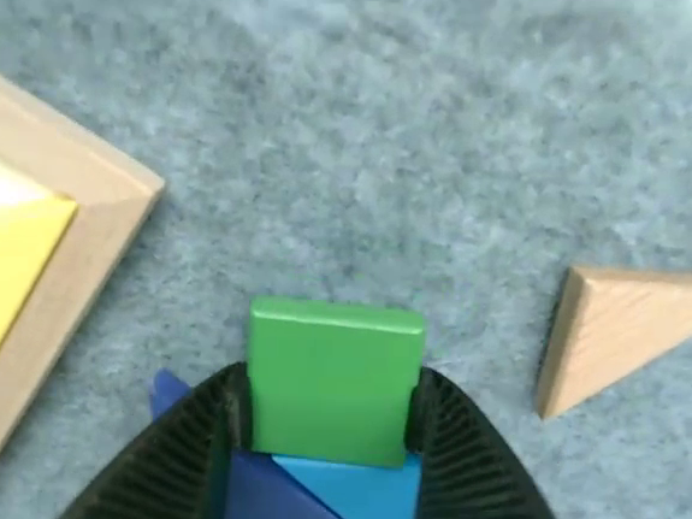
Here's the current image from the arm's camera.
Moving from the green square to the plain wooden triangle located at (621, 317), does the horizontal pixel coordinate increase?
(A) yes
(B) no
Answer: A
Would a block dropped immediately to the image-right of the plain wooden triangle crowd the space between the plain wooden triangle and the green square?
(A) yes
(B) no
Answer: B
